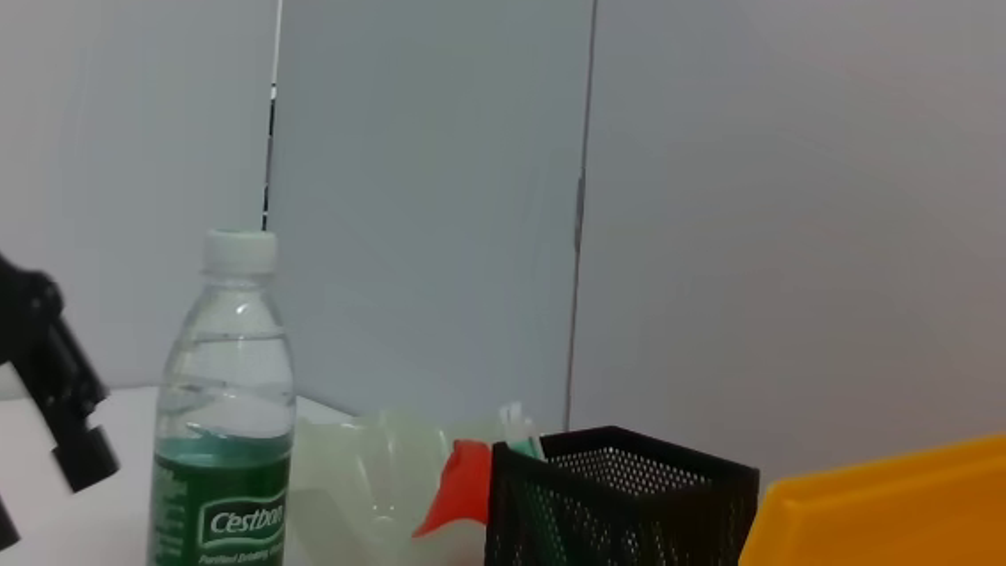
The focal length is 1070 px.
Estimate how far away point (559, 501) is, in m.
0.38
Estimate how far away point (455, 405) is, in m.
0.80
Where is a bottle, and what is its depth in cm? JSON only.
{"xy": [224, 410], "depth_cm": 45.2}
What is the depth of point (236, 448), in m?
0.45
